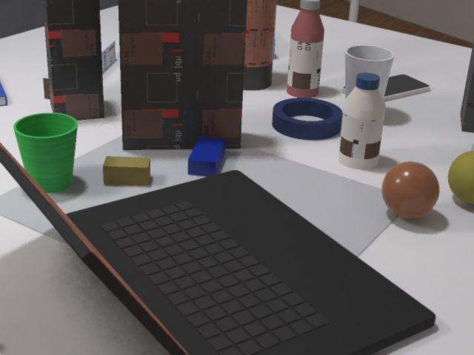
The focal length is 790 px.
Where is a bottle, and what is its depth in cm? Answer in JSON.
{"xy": [362, 123], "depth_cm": 101.4}
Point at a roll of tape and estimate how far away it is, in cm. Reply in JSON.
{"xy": [306, 127], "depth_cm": 111.1}
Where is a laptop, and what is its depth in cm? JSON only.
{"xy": [232, 271], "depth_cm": 79.6}
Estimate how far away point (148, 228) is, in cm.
86.2
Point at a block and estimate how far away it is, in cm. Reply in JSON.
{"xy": [127, 171], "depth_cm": 96.6}
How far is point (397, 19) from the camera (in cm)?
435.6
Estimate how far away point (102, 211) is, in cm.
89.2
